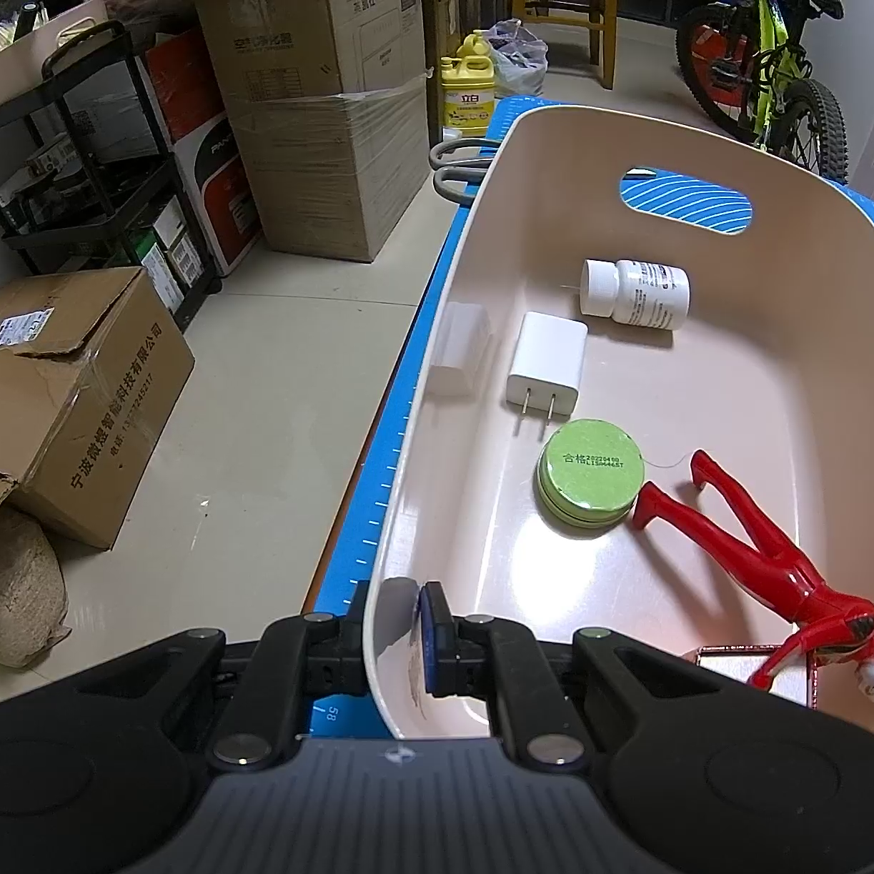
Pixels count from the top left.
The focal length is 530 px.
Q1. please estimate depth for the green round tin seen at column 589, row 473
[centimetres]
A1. 22.4 centimetres

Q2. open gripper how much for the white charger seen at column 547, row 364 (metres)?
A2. 0.034 metres

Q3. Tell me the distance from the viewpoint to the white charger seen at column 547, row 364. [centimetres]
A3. 25.1 centimetres

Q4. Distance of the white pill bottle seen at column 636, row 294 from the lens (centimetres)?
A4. 26.3 centimetres

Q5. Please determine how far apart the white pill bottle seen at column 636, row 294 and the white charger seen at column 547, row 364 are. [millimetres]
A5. 74 millimetres

